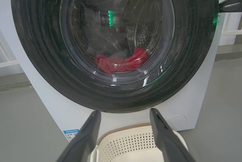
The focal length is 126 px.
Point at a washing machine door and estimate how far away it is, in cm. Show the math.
Pixel: (49, 78)
Edge pixels: (27, 56), (205, 56)
Apparent span = 205 - 27 = 178 px
Physical span ≈ 42.5 cm
Depth = focal length * physical span / apparent span = 126 * 42.5 / 178 = 30.1 cm
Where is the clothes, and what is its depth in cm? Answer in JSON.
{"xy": [121, 63], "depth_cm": 43.6}
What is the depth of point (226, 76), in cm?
86.9
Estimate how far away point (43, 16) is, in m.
0.256
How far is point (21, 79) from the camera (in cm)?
105.0
